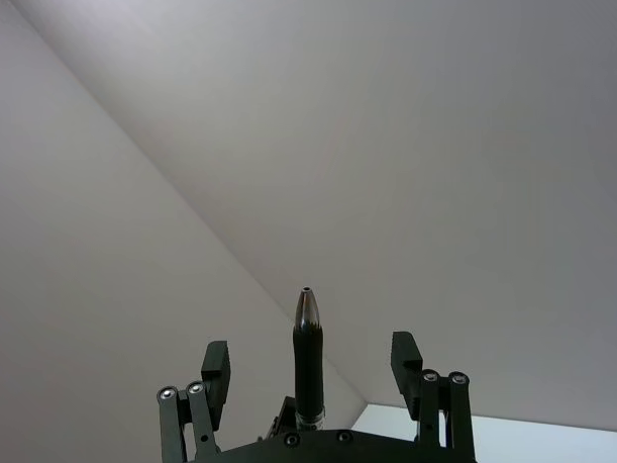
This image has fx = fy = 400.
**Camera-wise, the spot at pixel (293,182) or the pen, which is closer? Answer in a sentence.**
Of the spot at pixel (293,182) and the pen, the one in front from the camera's view is the pen.

